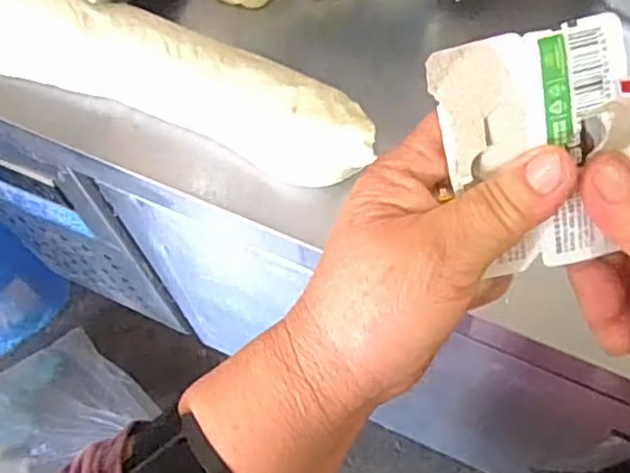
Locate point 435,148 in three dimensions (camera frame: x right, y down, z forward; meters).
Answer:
(0.041, -0.030, 0.233)

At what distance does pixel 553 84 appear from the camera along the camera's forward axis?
0.719 feet

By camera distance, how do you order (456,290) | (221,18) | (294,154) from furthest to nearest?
(221,18) > (294,154) > (456,290)

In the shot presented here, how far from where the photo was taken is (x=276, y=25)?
0.66 metres

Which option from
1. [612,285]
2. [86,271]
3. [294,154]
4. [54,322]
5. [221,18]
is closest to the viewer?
[612,285]

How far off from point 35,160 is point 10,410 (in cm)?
69.4

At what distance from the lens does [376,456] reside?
47.46 inches

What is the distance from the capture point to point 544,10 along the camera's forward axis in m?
0.69

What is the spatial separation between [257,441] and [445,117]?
12.6 centimetres

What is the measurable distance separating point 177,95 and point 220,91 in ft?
0.13

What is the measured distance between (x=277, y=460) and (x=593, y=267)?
0.434 ft

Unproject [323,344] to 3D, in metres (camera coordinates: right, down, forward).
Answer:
(0.003, 0.037, 0.230)

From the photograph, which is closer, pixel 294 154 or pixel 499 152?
pixel 499 152

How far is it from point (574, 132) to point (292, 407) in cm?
13.2

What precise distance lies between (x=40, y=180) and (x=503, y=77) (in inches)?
25.27

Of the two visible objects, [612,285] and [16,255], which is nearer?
[612,285]

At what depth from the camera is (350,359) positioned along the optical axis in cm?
22.7

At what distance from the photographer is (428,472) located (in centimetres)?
122.5

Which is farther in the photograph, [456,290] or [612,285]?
[612,285]

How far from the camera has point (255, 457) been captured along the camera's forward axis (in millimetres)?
231

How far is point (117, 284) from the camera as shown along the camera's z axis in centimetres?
106.2

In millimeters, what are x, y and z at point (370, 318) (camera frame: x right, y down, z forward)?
(18, 27, 220)

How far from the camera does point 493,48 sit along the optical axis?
216mm
